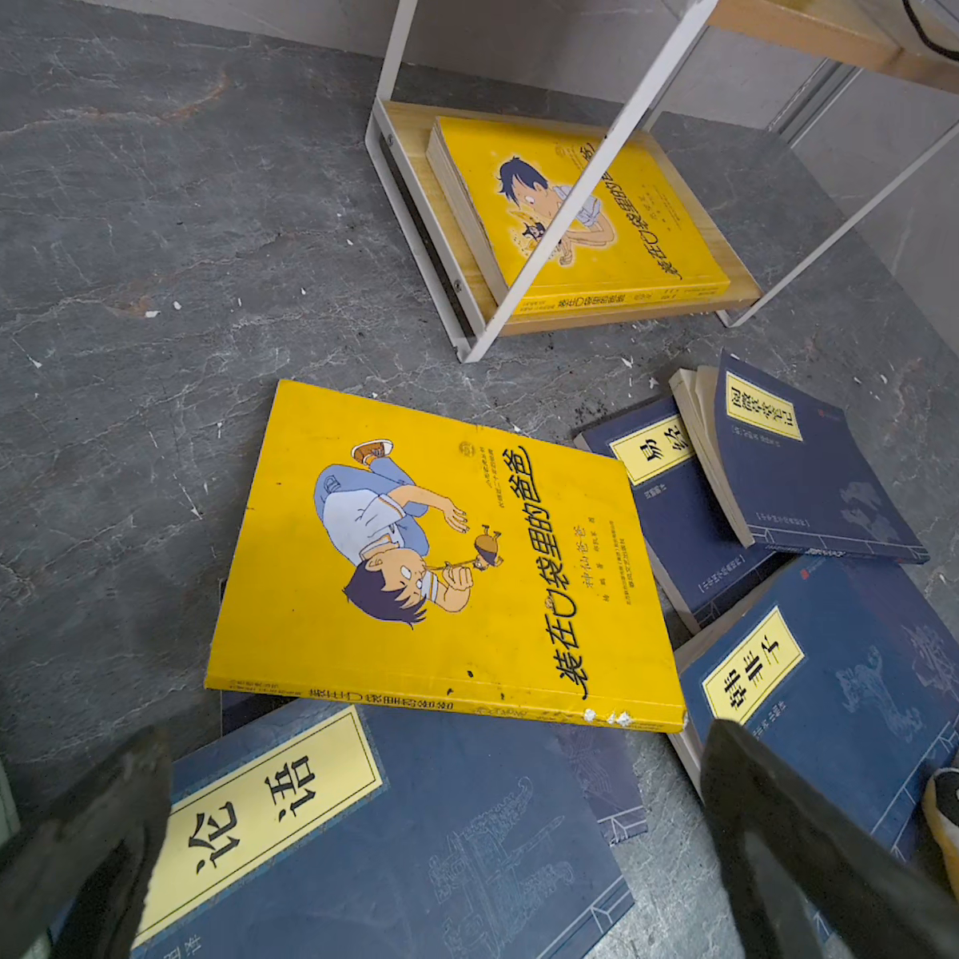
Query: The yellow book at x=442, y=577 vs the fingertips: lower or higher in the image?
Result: In the image, the yellow book at x=442, y=577 appears higher than the fingertips.
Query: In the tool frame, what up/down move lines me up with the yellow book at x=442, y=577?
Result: The up/down offset of the yellow book at x=442, y=577 from the tool axis, in the end effector's frame, is 7.3 cm down.
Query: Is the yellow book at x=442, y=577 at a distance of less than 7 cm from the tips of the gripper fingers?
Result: No.
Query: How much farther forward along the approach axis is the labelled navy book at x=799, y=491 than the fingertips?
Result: 25.8 cm more.
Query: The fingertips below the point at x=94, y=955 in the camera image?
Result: No.
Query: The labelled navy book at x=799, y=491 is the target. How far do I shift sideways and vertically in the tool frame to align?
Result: It's 25.4 cm to the right and 10.0 cm down.
